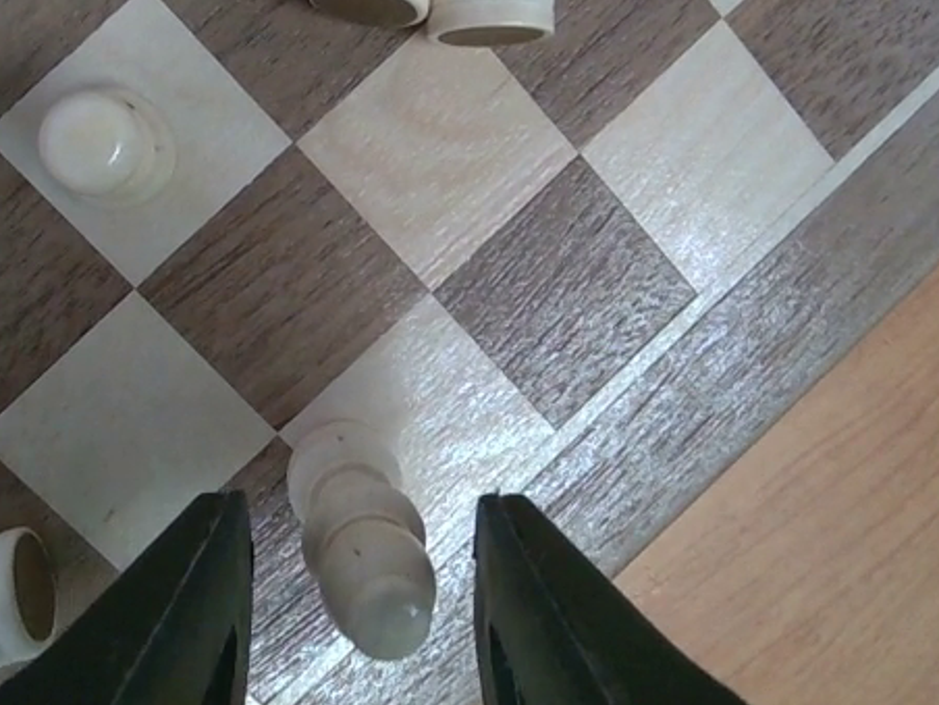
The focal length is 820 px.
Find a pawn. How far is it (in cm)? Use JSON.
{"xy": [104, 142], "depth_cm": 8.7}
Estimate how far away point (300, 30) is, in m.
0.115
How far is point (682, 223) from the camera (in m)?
0.125
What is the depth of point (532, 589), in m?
0.067
